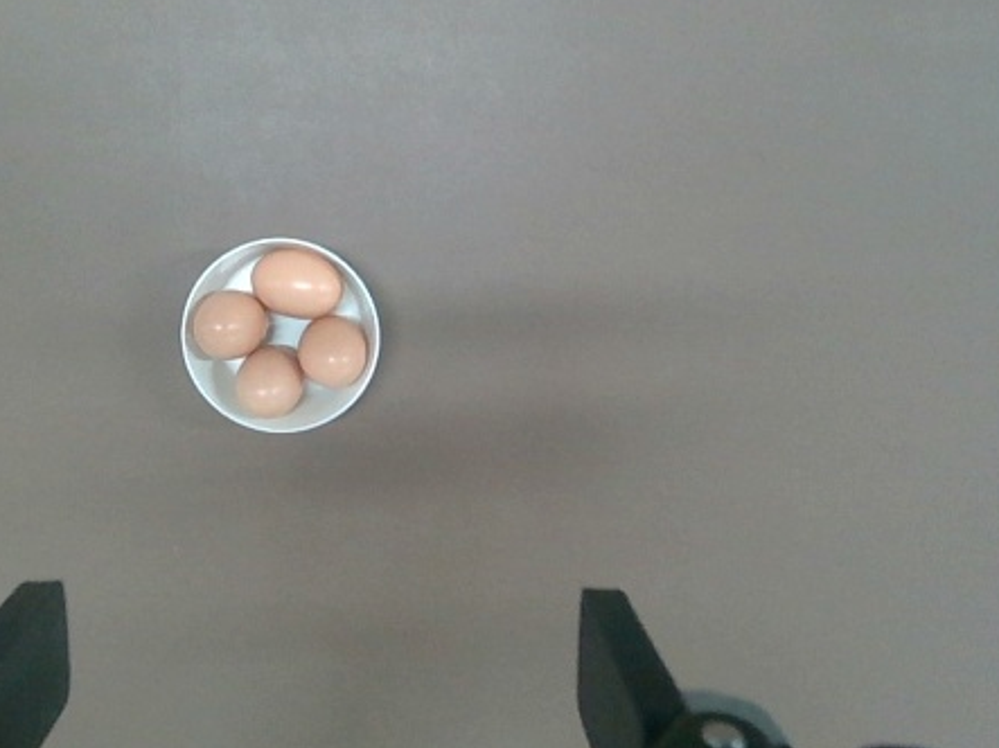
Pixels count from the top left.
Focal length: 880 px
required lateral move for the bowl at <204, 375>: Left
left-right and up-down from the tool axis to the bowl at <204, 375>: Left by 10 cm / down by 4 cm
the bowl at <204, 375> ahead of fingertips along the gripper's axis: 38 cm
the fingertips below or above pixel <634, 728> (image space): Above
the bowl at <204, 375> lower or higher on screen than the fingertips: Higher
